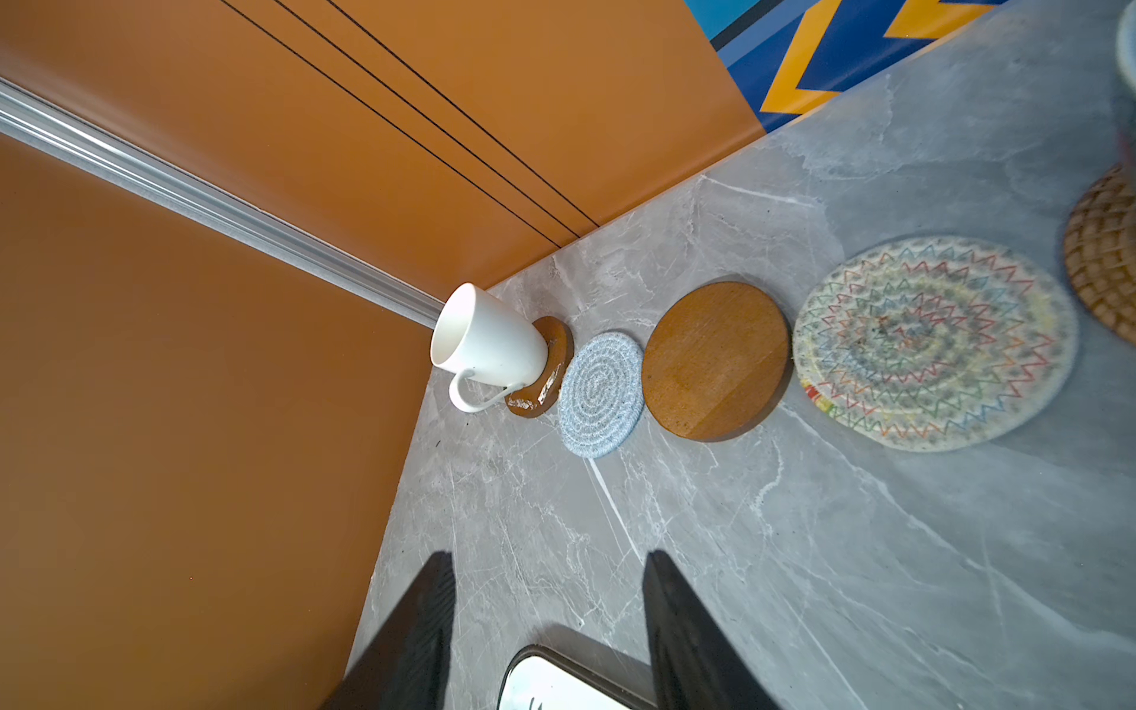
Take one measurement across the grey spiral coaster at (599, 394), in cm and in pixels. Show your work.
Actual size ≈ 10.8 cm
Edge pixels: (599, 334), (603, 456)
Size in the image = √((603 − 599)² + (456 − 334)²) = 122 px
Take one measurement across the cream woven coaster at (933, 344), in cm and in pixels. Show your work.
Actual size ≈ 10.4 cm
Edge pixels: (935, 236), (935, 451)
Size in the image = 451 − 236 = 215 px
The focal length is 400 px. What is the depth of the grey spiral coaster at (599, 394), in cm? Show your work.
Depth = focal length × actual size / size in the image = 400 × 10.8 / 122 = 35.4 cm
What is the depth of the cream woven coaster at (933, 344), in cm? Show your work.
Depth = focal length × actual size / size in the image = 400 × 10.4 / 215 = 19.3 cm
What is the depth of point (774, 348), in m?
0.246
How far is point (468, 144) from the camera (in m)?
0.427
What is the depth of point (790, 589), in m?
0.206
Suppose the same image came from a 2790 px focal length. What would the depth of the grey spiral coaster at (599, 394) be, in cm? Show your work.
Depth = focal length × actual size / size in the image = 2790 × 10.8 / 122 = 247.0 cm
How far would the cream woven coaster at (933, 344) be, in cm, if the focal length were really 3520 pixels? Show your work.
Depth = focal length × actual size / size in the image = 3520 × 10.4 / 215 = 170.3 cm
